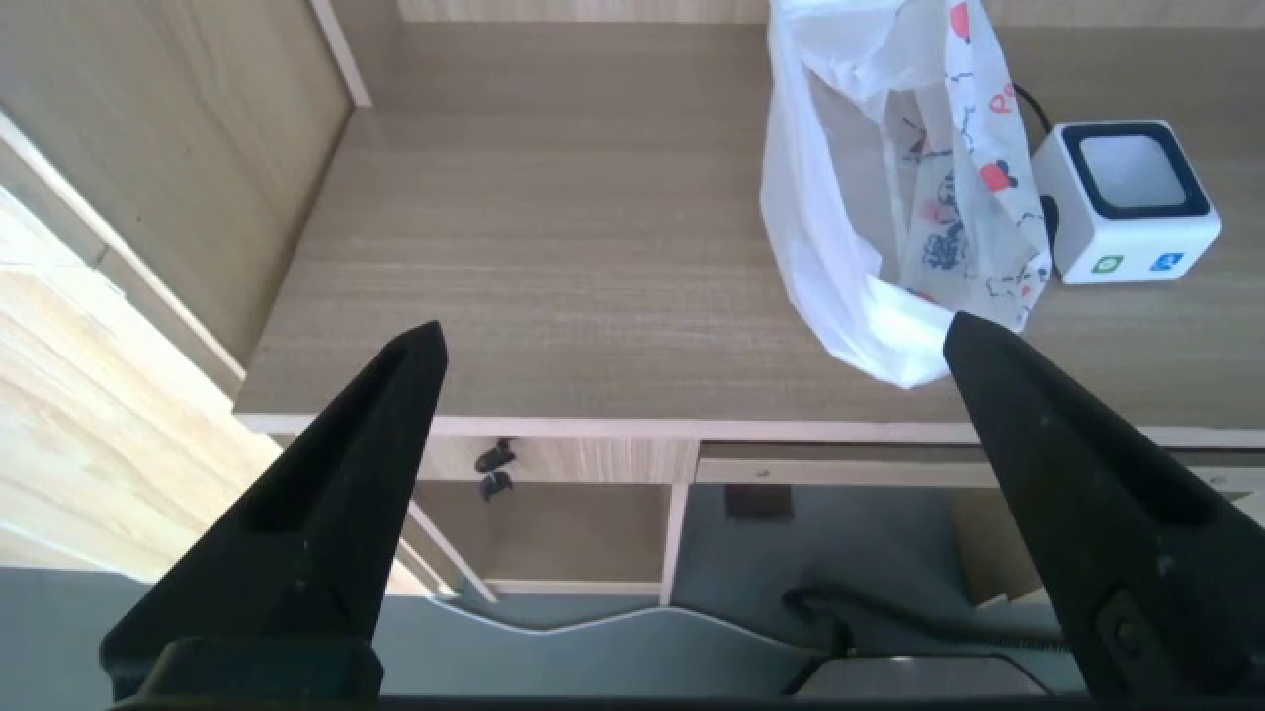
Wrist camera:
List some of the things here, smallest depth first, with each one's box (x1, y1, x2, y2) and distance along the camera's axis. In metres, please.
1. white cube device: [1032, 120, 1220, 284], 0.451 m
2. white plastic bag: [761, 0, 1050, 387], 0.527 m

